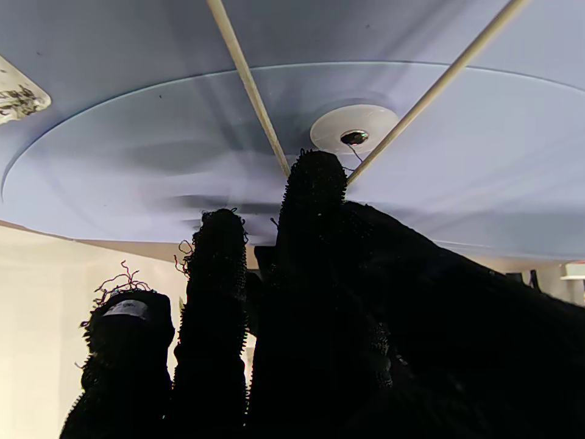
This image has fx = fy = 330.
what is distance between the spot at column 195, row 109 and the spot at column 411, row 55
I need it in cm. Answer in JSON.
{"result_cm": 5.5}
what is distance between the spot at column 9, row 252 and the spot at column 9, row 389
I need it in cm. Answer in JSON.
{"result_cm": 14.4}
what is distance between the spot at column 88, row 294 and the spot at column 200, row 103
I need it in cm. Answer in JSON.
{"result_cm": 45.5}
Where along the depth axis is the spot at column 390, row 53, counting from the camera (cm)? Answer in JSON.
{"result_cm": 7.6}
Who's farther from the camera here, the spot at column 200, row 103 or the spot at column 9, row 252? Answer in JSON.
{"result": "spot at column 9, row 252"}
